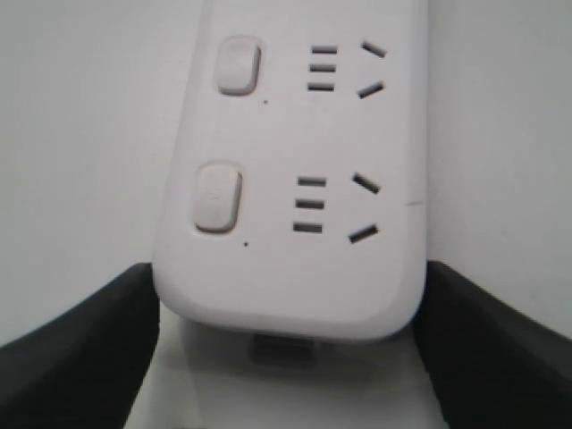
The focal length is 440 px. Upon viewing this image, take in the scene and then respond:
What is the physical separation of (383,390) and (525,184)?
78mm

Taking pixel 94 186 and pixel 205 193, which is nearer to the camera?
pixel 205 193

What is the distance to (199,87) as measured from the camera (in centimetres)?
13.2

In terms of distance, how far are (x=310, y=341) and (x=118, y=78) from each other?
0.121 m

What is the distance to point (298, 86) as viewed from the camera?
12.7 centimetres

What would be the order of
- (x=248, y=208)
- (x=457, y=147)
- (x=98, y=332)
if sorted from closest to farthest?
(x=98, y=332) → (x=248, y=208) → (x=457, y=147)

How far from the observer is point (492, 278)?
134 mm

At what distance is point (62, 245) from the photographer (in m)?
0.150

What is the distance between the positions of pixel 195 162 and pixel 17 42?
0.382 feet

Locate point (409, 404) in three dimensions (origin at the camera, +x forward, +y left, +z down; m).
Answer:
(0.124, -0.035, 0.059)

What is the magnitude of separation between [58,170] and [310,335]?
0.365 ft

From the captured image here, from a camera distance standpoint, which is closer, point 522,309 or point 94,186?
point 522,309

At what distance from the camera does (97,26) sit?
18.1 cm

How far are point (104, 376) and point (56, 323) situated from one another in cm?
1.5

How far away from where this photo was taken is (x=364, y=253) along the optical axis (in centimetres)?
10.8

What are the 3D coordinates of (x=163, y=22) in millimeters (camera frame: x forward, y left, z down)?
(179, 49, -69)

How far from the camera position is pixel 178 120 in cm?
16.3

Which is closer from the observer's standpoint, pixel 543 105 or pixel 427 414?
pixel 427 414

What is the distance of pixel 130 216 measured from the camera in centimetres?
15.1

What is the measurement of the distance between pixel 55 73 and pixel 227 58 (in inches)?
3.32

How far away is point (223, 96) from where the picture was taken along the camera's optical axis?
0.129 m

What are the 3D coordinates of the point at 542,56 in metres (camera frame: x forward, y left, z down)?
(0.158, -0.092, -0.049)

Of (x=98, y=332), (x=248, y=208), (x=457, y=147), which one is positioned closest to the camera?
(x=98, y=332)
